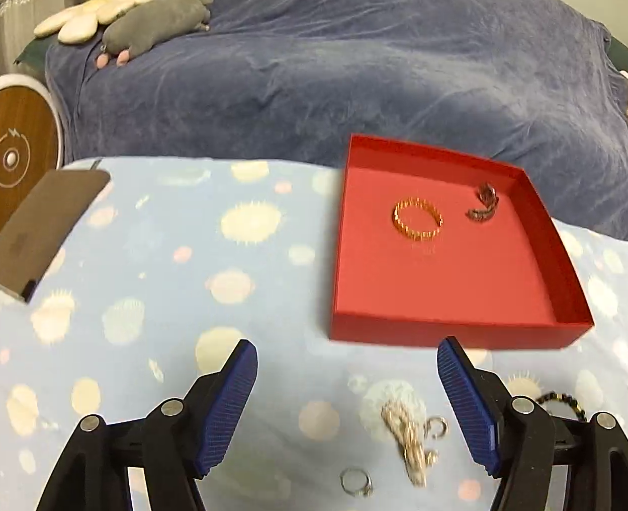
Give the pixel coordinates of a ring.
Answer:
[356,480]

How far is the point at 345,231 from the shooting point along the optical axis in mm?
315

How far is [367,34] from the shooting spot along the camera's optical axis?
0.834m

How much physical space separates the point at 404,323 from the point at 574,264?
0.990ft

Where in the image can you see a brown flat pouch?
(45, 230)

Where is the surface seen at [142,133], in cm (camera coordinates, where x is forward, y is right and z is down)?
(78.3, -52.2, -36.4)

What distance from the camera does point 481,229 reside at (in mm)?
329

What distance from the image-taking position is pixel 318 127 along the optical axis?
0.736m

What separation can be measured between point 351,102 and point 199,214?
535 mm

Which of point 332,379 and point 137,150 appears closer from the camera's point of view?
point 332,379

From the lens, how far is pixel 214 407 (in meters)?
0.076

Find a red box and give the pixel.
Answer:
(452,330)

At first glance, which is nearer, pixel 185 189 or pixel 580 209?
pixel 185 189

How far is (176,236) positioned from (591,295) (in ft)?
1.619

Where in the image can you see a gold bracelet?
(417, 219)

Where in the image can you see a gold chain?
(410,435)

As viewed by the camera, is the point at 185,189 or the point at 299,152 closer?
the point at 185,189

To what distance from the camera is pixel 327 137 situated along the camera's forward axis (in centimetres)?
74.7

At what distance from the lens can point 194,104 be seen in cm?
72.9

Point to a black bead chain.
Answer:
(561,399)

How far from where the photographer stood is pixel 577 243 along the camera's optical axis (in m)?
0.333

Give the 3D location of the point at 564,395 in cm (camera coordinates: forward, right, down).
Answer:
(19.6, 22.8, 13.0)

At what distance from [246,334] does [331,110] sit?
63.2cm
